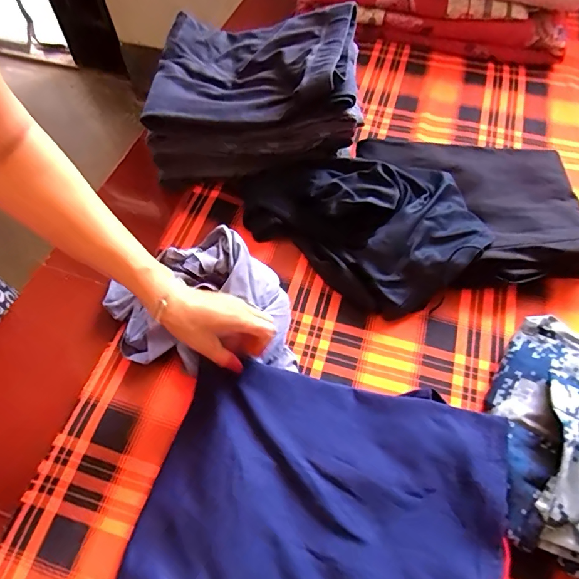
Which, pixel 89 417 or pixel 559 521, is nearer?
pixel 559 521

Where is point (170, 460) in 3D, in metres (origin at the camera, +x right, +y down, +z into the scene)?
(-0.136, 0.196, 0.487)

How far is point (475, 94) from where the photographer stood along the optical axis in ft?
2.767

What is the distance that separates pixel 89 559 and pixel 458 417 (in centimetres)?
42.7

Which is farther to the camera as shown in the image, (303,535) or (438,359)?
(438,359)

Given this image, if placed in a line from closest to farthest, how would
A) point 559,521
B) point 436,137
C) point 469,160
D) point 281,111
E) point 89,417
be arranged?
point 559,521 → point 89,417 → point 281,111 → point 469,160 → point 436,137

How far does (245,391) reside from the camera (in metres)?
0.505

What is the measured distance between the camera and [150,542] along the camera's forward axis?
0.441 meters

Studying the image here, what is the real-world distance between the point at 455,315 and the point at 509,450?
7.58 inches

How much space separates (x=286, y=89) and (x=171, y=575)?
1.987 ft

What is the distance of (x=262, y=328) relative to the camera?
464 millimetres

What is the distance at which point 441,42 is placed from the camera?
90.9cm

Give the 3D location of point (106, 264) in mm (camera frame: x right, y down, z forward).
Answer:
(-182, -25, 422)

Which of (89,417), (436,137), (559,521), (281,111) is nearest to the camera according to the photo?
(559,521)

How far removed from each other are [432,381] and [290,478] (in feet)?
0.735

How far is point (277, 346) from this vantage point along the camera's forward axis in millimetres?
541

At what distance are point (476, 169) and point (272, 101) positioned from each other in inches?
13.06

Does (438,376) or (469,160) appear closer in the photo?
(438,376)

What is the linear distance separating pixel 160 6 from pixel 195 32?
79.0 cm

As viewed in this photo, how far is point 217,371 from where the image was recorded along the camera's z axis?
517mm

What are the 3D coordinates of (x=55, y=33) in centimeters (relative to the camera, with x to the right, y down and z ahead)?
(-95.2, -104.1, 173.5)

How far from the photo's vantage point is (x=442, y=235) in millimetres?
604

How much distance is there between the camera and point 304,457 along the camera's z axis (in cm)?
47.7
